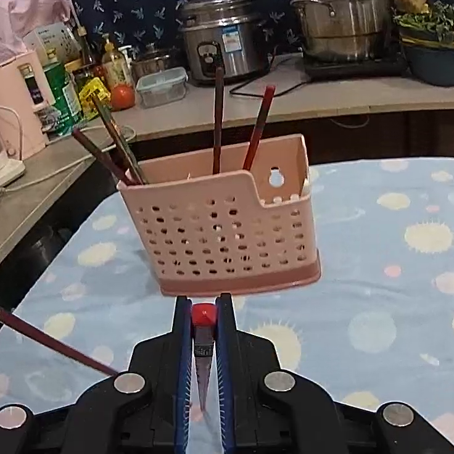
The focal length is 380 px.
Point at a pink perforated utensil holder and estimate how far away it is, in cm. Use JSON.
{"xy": [238, 229], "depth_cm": 37.1}
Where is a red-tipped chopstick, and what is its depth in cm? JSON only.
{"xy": [269, 90], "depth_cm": 29.5}
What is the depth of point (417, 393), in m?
0.250
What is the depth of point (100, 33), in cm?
134.3
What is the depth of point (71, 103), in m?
1.007
